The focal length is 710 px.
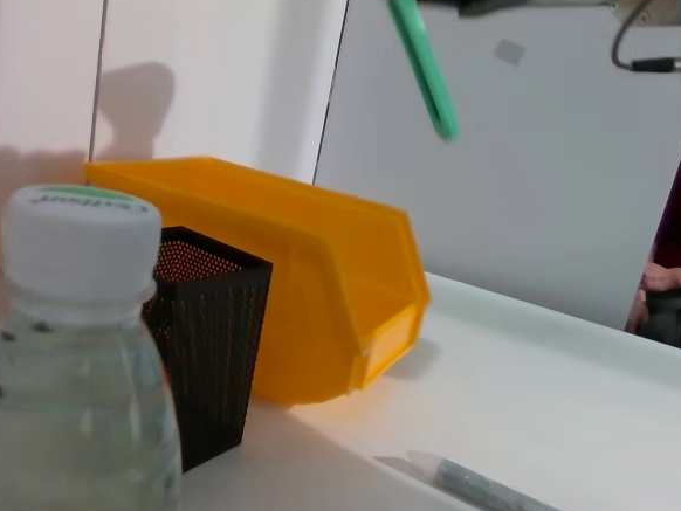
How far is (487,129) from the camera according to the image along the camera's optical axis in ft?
2.669

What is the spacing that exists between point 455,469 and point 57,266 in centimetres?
31.2

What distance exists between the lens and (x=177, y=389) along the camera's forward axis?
341 mm

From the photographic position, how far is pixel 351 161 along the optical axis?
2.887 feet

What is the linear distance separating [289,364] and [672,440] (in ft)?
0.968

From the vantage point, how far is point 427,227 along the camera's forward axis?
2.822ft

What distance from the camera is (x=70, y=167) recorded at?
51.7 centimetres

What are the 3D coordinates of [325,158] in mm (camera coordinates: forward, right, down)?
(891, -18, -121)

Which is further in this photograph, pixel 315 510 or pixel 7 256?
pixel 315 510

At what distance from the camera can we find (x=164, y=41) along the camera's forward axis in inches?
22.39

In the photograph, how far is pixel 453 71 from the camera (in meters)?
0.816

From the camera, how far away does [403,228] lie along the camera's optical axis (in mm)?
527

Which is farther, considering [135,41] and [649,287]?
[649,287]

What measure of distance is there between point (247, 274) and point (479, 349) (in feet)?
1.087

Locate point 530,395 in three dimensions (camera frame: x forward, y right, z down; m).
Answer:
(0.555, 0.147, 0.109)

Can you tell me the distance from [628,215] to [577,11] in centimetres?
22.3

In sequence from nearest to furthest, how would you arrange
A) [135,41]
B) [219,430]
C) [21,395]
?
[21,395] → [219,430] → [135,41]

